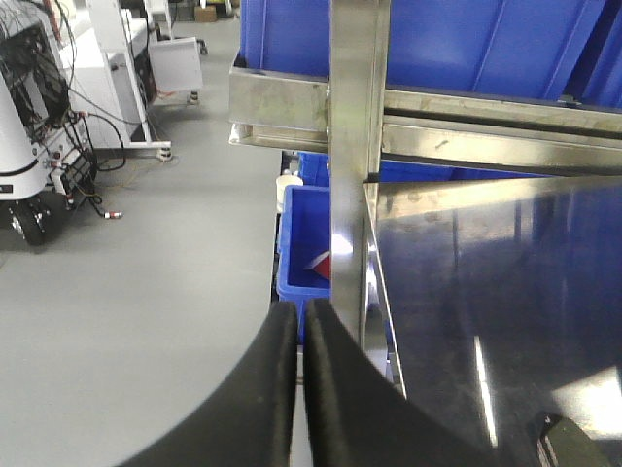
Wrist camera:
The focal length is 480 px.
Depth reading at the small blue bin at column 306, row 243?

Around 1.186 m.

Need the farther of the spot at pixel column 120, row 425 and the spot at pixel column 127, row 166 from the camera.

The spot at pixel column 127, row 166.

depth from camera for the spot at pixel column 95, row 300

Around 1.540 m.

Which one is less deep in the scene, the spot at pixel column 426, row 162 or the spot at pixel column 397, row 329?

The spot at pixel column 397, row 329.

